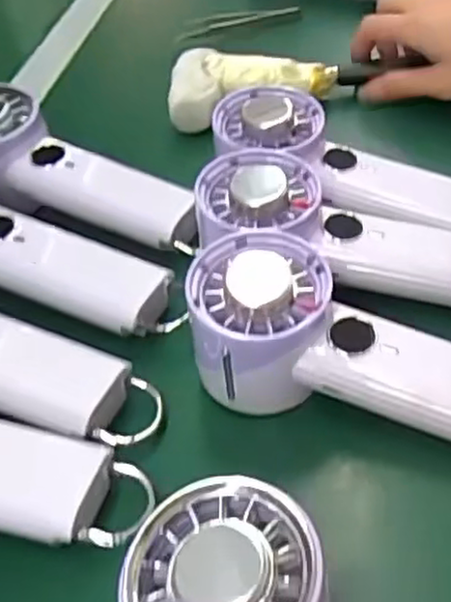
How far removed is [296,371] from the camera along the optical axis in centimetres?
30.2

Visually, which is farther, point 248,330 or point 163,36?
point 163,36

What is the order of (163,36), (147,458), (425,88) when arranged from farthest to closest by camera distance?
(163,36) → (425,88) → (147,458)

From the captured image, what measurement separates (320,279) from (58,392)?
0.130 metres

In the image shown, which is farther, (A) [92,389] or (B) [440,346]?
(A) [92,389]

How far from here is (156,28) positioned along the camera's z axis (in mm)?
742

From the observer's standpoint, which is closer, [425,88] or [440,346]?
[440,346]

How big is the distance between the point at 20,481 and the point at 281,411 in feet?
0.370

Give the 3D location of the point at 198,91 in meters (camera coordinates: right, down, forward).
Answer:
(-0.017, -0.145, 0.481)

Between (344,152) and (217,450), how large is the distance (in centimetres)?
17.9

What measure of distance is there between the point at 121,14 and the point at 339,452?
0.561 metres

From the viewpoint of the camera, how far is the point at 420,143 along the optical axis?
0.484 meters

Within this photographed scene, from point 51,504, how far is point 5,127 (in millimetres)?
239

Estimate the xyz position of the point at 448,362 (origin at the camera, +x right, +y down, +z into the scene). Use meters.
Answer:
(0.096, 0.026, 0.290)

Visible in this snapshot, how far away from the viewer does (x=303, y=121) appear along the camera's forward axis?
0.397 metres

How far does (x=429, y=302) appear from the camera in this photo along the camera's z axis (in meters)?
0.341

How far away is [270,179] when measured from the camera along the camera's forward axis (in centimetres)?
34.4

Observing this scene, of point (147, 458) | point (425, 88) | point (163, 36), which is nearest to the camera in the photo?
point (147, 458)

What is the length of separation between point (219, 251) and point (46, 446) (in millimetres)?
111

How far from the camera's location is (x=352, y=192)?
1.214ft

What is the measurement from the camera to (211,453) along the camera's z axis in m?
0.331

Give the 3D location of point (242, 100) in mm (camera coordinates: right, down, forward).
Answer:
(11, -117, 403)

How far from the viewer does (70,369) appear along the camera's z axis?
13.45 inches
